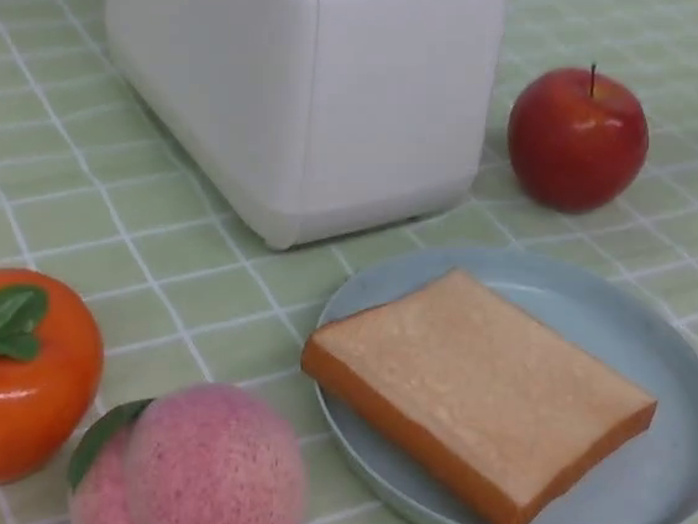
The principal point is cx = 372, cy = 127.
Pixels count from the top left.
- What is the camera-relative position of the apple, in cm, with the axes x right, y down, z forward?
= (11.3, -0.5, 61.3)
